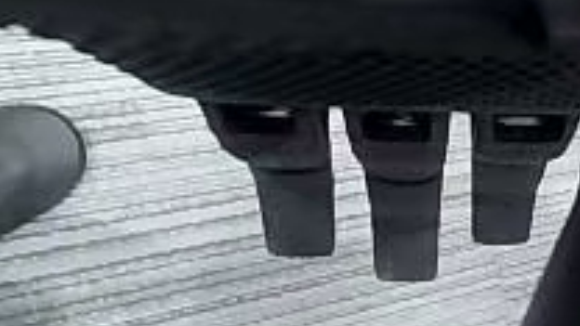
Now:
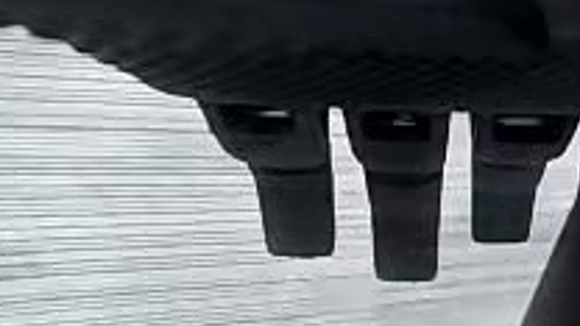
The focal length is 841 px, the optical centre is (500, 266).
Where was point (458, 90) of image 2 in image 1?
on the gripper
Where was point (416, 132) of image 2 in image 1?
on the gripper
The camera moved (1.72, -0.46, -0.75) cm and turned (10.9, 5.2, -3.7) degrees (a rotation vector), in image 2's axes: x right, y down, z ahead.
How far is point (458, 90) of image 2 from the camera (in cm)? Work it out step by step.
Same point in image 1: it moves with the camera, so can't triangulate
Depth by eye ~ 7.9 cm
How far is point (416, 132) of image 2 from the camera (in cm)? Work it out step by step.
Same point in image 1: it moves with the camera, so can't triangulate
Depth by eye ~ 12.5 cm
